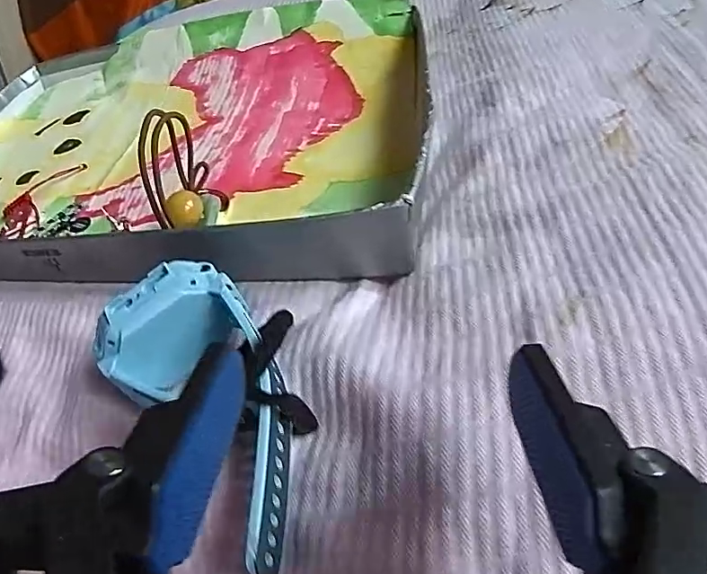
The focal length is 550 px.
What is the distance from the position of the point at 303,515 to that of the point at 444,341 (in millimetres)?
68

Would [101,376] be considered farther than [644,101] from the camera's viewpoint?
No

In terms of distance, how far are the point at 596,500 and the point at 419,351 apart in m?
0.102

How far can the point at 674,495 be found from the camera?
0.066m

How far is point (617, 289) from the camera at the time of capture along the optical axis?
0.511 feet

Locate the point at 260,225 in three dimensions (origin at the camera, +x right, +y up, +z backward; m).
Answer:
(-0.033, 0.021, -0.193)

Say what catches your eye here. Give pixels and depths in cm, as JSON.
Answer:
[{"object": "light-blue watch", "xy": [156, 348], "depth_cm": 18.2}, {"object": "pink ribbed bedspread", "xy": [700, 218], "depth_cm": 16.0}]

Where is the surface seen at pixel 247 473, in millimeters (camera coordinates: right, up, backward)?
(-32, -57, -158)

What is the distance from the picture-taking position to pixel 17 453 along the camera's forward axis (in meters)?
0.182

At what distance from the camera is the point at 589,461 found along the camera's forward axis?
0.253ft

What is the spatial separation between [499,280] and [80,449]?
0.162m

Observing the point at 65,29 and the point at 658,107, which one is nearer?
the point at 658,107

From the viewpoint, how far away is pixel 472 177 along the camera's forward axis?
229mm

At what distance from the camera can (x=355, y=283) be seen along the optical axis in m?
0.213

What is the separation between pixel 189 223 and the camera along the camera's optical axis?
23.1 centimetres

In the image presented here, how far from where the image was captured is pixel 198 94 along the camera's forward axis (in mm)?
359

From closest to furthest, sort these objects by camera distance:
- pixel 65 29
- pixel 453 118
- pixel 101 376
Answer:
pixel 101 376, pixel 453 118, pixel 65 29

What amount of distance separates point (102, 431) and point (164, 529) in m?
0.126
